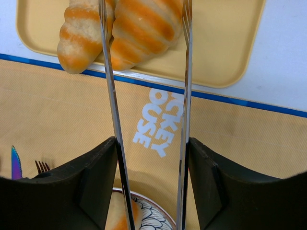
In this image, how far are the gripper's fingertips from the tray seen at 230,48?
Roughly 17.0 centimeters.

